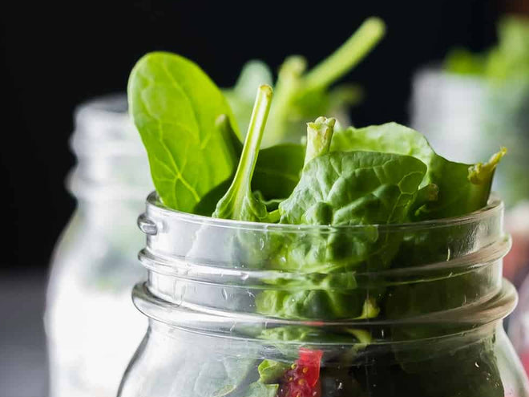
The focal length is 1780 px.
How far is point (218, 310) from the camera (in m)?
0.348
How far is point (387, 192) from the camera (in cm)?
33.6
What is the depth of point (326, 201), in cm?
33.5
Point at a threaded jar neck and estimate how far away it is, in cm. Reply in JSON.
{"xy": [325, 273], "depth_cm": 33.3}
